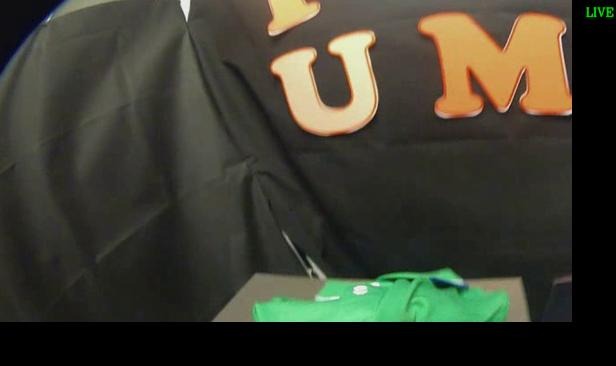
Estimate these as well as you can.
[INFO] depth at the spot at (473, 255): 29 in.
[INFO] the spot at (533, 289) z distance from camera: 24 in.
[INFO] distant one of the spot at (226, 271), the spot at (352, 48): The spot at (226, 271).
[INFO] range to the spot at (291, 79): 36 in.
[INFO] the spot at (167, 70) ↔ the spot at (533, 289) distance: 60 in.
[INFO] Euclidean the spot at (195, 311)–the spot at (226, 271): 8 in.
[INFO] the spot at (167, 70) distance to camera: 36 in.
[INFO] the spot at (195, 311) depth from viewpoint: 34 in.
